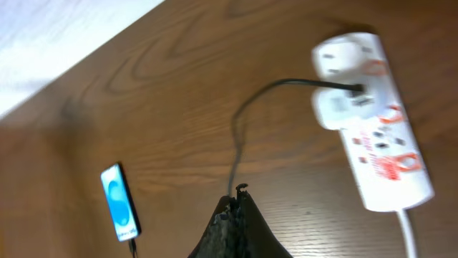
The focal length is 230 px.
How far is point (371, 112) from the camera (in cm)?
23.3
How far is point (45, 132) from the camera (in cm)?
66.5
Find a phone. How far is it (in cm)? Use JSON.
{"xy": [124, 218], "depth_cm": 49.3}
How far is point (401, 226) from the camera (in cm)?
26.8
